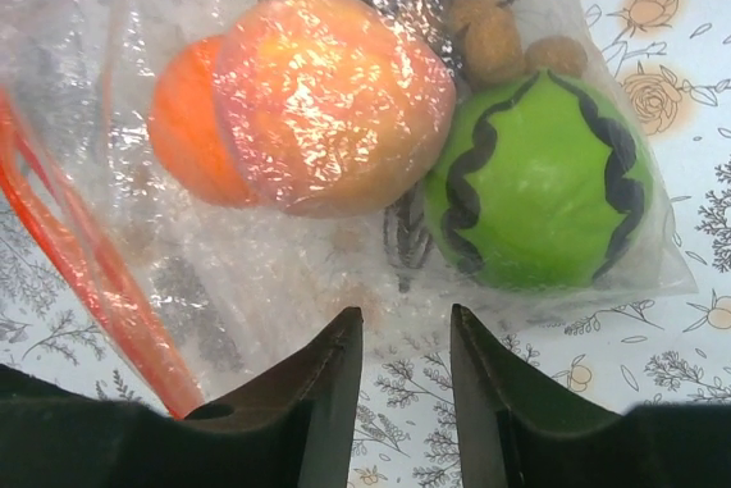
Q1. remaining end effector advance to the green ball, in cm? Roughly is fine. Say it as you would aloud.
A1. Three centimetres

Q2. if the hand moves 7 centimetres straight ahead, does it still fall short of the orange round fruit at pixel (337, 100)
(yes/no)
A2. No

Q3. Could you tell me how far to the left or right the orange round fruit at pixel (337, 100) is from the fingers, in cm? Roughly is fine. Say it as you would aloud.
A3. Two centimetres left

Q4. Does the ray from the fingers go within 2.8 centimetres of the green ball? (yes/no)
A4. No

